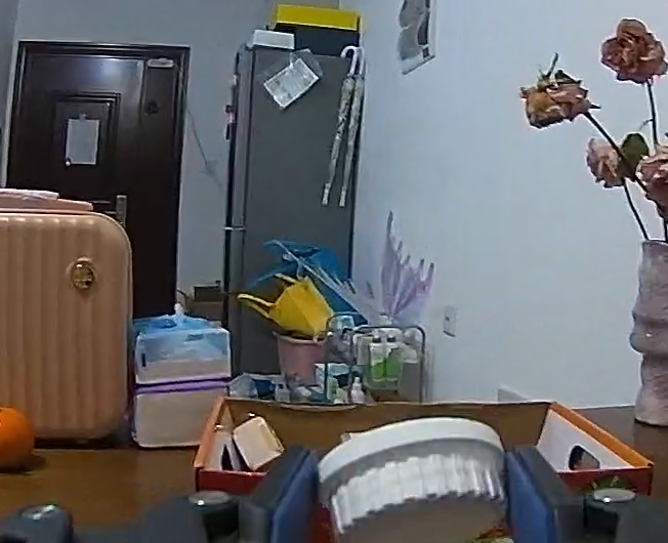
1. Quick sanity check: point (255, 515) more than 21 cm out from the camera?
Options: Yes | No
No
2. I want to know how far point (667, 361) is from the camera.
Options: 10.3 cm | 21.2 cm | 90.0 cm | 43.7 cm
90.0 cm
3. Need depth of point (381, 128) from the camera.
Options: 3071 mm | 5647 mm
3071 mm
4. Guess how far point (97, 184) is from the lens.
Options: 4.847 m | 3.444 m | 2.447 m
4.847 m
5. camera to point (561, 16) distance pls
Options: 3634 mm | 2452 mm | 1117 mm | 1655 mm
1655 mm
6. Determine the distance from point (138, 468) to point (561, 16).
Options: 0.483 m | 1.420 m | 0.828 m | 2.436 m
1.420 m
